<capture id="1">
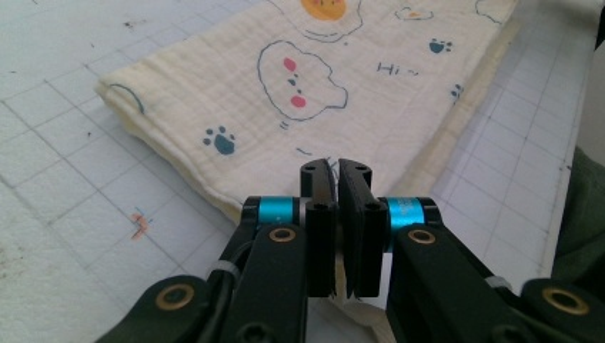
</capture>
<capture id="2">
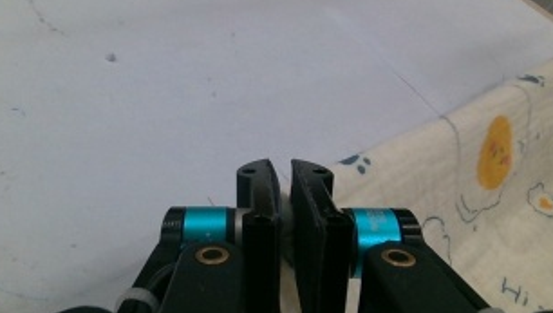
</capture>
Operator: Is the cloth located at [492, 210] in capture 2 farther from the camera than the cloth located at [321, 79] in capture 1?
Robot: Yes
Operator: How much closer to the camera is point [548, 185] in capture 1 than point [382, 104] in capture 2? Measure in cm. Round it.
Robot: 10 cm
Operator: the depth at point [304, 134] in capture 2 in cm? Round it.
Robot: 22 cm
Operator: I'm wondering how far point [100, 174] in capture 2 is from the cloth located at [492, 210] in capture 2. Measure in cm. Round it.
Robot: 21 cm
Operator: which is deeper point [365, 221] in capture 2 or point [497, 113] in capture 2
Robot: Point [497, 113] in capture 2
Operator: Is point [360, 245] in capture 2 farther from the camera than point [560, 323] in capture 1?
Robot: Yes
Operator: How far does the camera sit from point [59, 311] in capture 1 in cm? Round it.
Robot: 10 cm
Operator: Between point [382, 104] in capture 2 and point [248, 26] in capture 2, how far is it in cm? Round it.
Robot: 11 cm
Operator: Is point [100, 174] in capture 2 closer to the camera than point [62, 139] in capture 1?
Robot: No
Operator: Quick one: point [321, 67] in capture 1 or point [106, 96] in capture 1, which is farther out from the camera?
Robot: Point [321, 67] in capture 1
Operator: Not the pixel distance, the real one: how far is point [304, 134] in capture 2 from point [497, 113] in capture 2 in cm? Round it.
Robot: 11 cm
